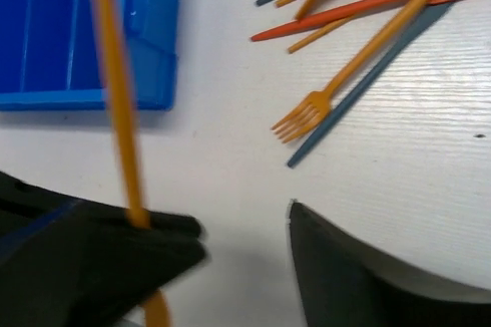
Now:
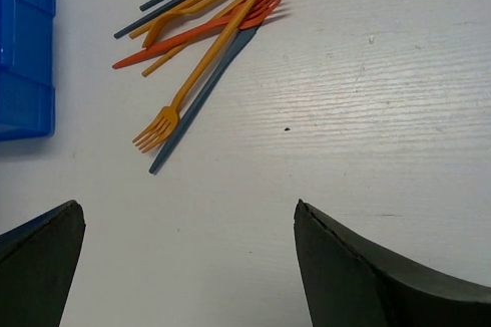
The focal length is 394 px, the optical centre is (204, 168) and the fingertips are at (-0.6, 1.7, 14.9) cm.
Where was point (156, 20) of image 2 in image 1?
out of view
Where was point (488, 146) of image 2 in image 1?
out of view
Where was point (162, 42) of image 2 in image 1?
[318, 14]
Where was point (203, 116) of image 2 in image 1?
[363, 108]
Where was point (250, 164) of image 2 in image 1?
[420, 172]
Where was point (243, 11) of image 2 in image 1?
out of view
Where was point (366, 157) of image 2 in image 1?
out of view
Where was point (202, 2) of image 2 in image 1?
out of view
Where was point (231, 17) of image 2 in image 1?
out of view
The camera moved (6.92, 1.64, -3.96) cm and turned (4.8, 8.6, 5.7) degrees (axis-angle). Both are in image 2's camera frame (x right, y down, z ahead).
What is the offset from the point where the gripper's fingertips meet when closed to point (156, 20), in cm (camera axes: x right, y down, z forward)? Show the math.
Same point in image 1: out of view, so can't triangulate
Estimated depth ≈ 35.4 cm
Right of the camera = (x − centre x) × depth / focal length = (156 − 204) × 35.4 / 394 = -4.3 cm
Down from the camera = (y − centre y) × depth / focal length = (20 − 168) × 35.4 / 394 = -13.3 cm
Offset = (right, down, depth) − fingertips = (-4.3, -13.3, 35.4) − (-0.6, 1.7, 14.9) = (-3.7, -15.0, 20.5) cm
Would closing now pinch that exact spot? no
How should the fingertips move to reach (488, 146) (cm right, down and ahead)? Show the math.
Same point in image 1: out of view, so can't triangulate
Estimated depth ≈ 25.3 cm
Right of the camera ≈ 18.5 cm
Down from the camera ≈ -1.4 cm
Offset = (right, down, depth) − fingertips = (18.5, -1.4, 25.3) − (-0.6, 1.7, 14.9) = (19.1, -3.1, 10.4) cm
Would closing now pinch that exact spot? no
